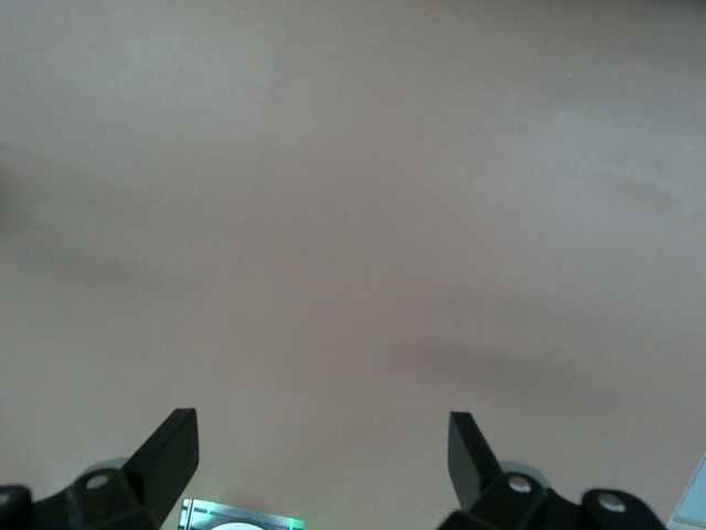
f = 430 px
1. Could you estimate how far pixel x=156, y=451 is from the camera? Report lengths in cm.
12.0 cm.
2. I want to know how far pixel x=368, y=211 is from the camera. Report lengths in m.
0.562 m.
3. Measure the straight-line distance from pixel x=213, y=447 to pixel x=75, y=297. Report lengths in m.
0.295 m.
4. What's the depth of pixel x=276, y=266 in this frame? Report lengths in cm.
57.9 cm.
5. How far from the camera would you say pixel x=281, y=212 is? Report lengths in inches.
22.1 in.
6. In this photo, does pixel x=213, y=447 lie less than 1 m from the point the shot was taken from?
Yep.
